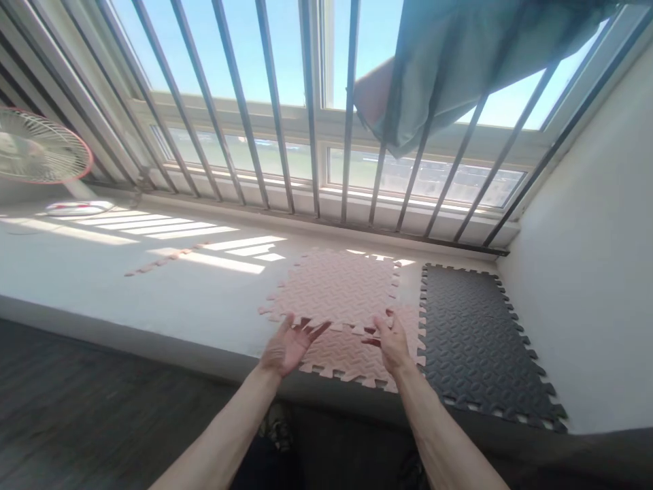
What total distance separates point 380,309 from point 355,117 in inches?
30.16

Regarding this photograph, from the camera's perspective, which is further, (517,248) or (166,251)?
(166,251)

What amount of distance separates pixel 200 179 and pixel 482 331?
1372mm

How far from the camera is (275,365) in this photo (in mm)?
401

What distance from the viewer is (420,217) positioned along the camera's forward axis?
0.795 m

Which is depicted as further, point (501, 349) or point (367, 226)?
point (367, 226)

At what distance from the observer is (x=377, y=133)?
661 mm

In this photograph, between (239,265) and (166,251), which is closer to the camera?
(239,265)

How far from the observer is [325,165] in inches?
37.46

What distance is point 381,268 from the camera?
58.6 cm

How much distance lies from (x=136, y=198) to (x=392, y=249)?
4.479 ft

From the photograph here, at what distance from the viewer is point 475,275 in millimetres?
729

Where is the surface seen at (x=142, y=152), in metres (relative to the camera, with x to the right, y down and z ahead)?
(-0.779, -0.532, 1.154)

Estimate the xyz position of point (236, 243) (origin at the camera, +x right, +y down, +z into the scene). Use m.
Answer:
(-0.366, -0.005, 1.011)

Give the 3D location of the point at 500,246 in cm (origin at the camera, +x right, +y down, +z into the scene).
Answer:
(70.4, 0.7, 72.4)

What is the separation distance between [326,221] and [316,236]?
10.4cm

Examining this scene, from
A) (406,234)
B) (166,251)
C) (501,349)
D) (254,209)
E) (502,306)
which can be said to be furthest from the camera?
(254,209)

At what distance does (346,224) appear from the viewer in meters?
0.959

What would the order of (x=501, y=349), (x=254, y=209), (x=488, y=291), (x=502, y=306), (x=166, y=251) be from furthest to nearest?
1. (x=254, y=209)
2. (x=166, y=251)
3. (x=488, y=291)
4. (x=502, y=306)
5. (x=501, y=349)

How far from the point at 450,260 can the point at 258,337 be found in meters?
0.785

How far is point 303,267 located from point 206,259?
0.472 m

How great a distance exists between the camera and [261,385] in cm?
37.3

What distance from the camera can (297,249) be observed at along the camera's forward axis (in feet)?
3.141
